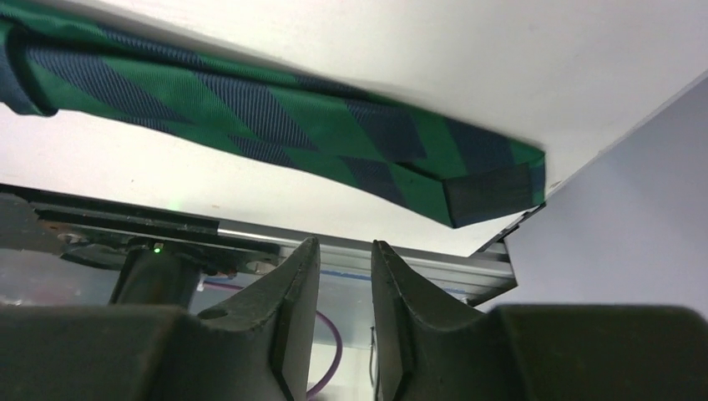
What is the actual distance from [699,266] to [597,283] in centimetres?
6.1

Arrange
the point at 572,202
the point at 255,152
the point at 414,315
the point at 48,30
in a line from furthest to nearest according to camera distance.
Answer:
the point at 572,202
the point at 255,152
the point at 48,30
the point at 414,315

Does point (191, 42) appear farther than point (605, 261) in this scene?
No

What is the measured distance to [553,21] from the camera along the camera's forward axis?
0.115 meters

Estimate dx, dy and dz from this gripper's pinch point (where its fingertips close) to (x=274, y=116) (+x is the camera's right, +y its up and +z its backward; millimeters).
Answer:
(-29, 53, -2)

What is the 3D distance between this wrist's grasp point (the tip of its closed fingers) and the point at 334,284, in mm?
257

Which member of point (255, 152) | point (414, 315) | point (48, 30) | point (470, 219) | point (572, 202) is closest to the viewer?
point (414, 315)

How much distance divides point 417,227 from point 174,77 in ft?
0.578

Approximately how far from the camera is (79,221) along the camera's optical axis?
0.307 metres

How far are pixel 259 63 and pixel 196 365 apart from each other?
12.7 cm

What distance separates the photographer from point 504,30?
0.119 metres

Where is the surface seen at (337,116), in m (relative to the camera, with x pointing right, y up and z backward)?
(-0.006, 0.034, -0.150)

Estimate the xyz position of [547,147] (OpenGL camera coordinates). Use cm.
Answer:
(9.1, 2.4, -16.7)

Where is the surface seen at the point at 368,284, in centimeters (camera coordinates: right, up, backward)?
(1.8, -8.9, -38.3)

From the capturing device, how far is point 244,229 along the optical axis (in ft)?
0.961

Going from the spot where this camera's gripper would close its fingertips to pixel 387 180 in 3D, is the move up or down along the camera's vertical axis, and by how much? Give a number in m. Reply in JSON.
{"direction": "up", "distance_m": 0.029}

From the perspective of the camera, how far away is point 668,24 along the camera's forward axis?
0.369 ft

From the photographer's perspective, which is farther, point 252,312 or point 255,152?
point 255,152

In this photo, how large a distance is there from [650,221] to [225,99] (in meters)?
0.218

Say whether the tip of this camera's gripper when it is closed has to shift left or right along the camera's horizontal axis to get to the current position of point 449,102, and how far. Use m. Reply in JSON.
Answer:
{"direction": "right", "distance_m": 0.044}

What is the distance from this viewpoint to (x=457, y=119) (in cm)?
15.8

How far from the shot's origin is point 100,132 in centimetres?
19.0

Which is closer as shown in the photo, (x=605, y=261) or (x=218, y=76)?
(x=218, y=76)

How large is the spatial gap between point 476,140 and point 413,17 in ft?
0.220

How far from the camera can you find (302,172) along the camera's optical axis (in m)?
0.206

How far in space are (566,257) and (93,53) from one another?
28.6 centimetres

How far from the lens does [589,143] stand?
0.533 feet
